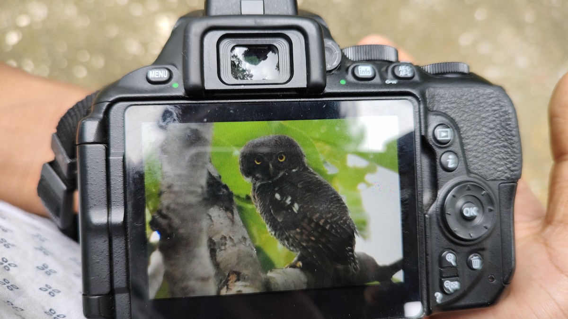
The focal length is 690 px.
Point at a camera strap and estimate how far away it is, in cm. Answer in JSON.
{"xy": [63, 170], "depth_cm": 21.3}
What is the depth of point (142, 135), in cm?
19.0
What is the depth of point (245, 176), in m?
0.19
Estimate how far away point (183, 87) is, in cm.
19.1
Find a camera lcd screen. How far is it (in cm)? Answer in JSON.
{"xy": [272, 208], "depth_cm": 19.5}
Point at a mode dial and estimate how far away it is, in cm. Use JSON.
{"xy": [371, 53], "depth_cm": 20.0}
